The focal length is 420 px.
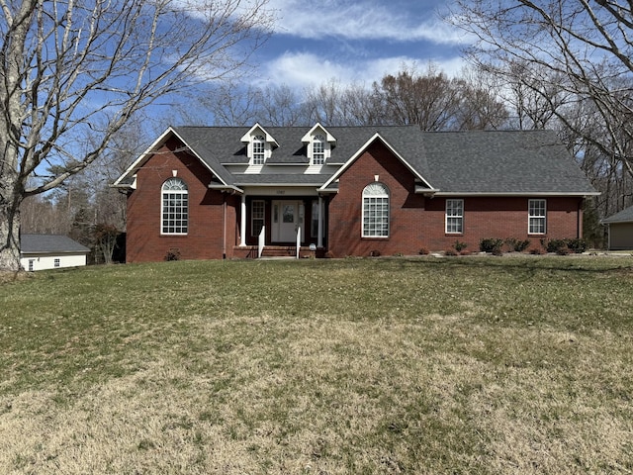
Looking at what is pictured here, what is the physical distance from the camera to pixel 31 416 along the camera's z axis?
13.3 feet

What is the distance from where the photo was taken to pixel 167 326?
7.12 m

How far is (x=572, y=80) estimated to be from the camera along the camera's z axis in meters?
12.0

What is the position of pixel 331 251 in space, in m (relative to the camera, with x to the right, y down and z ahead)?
(0.73, 0.68, 19.95)

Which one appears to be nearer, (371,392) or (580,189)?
(371,392)

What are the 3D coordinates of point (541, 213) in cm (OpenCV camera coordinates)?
(1108, -119, 2064)

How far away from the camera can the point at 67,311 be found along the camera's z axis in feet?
26.7

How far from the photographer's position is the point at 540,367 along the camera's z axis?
16.5ft

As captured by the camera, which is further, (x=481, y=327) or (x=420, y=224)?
(x=420, y=224)

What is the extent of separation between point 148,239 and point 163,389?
1718 centimetres

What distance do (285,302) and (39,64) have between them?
8.75m

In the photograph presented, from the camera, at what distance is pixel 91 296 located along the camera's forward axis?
381 inches

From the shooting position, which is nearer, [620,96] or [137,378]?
[137,378]

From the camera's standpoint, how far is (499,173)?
21.4m

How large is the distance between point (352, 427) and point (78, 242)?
47710 millimetres

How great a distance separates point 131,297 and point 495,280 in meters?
9.04

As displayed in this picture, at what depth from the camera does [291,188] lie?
21.5 meters

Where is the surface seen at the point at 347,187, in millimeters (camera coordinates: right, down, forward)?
(1474, -2364, 19844)

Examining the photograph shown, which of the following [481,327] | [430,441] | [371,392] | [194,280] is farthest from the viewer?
[194,280]

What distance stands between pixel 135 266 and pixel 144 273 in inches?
106

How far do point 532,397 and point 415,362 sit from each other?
1.37 m

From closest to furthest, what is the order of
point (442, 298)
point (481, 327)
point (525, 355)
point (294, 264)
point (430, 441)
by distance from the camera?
point (430, 441), point (525, 355), point (481, 327), point (442, 298), point (294, 264)

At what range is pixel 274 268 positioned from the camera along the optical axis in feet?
47.0
